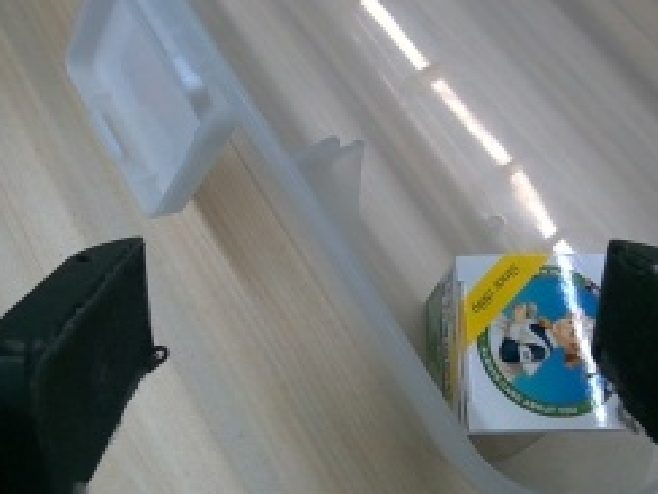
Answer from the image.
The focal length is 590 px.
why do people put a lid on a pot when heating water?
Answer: it traps the heat so the water boils faster.
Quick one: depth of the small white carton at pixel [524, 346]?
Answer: From the viewpoint of this photo, the small white carton at pixel [524, 346] is 150 mm away.
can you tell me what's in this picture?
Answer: a clear plastic bin with a latch on its side sits on a light wood-grain surface, with a small white carton with a cartoon cow inside it and dark gripper fingers at the edges.
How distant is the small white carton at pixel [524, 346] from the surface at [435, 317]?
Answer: Straight-line distance, the surface at [435, 317] to the small white carton at pixel [524, 346]: 43 mm.
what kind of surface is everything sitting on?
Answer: a light wood-grain surface
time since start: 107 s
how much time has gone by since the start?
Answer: it's been 107 seconds since the start.
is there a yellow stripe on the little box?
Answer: yes, there is
